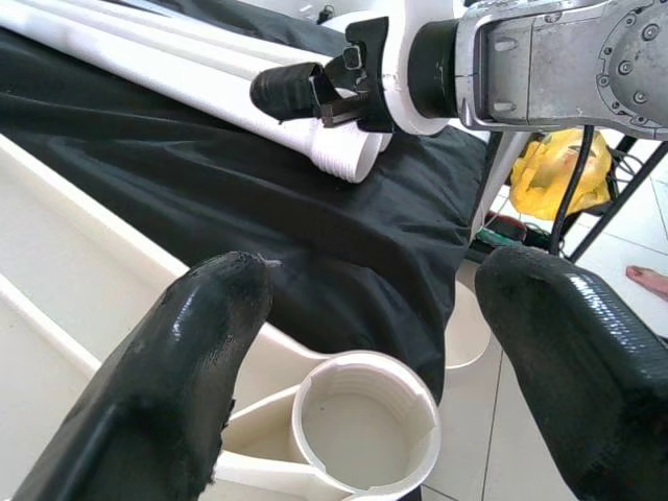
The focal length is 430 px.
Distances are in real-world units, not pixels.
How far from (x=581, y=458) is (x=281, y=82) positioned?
0.203 metres

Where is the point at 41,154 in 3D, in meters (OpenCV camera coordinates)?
(-0.167, -0.054, 0.238)

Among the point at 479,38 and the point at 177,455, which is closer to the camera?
the point at 177,455

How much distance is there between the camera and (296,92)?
0.211m

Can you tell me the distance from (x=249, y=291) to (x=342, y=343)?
0.410 ft

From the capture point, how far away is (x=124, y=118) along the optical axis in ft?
0.908

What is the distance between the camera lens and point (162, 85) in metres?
0.298

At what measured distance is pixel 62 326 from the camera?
0.512ft

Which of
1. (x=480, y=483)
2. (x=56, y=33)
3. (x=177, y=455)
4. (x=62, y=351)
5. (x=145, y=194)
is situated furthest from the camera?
(x=480, y=483)

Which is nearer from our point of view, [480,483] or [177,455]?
[177,455]

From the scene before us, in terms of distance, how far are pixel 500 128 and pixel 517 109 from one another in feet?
0.038

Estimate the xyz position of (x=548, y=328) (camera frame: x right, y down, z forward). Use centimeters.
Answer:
(3.7, 1.4, 7.4)

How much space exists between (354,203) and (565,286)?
213 mm

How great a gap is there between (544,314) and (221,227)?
7.20 inches

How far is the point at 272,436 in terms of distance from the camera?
162 mm

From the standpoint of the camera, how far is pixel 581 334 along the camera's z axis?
0.219 feet

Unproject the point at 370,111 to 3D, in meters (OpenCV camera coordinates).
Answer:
(0.016, -0.067, 0.205)

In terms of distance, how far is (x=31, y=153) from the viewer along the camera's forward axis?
0.236 metres

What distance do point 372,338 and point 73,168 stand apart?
0.623 feet

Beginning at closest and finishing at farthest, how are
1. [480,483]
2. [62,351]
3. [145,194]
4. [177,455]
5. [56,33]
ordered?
1. [177,455]
2. [62,351]
3. [145,194]
4. [56,33]
5. [480,483]

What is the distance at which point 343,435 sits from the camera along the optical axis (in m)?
0.168

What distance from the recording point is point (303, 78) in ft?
0.675
